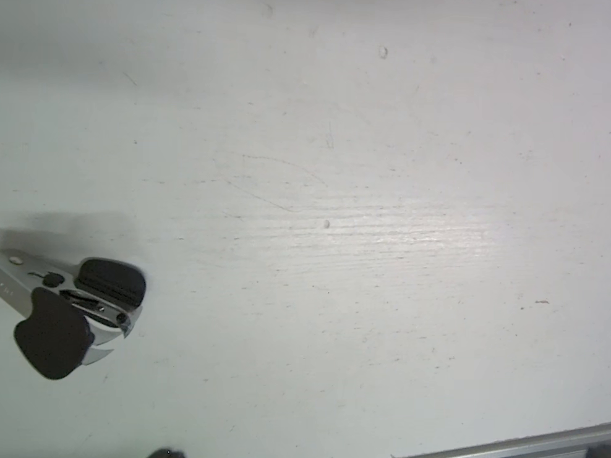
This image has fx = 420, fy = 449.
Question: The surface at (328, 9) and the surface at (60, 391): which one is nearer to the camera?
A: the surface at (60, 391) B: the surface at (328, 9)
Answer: B

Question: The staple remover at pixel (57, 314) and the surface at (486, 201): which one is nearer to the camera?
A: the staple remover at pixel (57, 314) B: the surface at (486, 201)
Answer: A

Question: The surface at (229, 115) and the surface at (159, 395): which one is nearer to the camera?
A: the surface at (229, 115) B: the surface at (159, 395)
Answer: A

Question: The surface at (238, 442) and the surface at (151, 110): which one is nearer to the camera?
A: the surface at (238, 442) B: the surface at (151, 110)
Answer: B

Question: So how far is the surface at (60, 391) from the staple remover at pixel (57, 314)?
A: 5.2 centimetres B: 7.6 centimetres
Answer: B

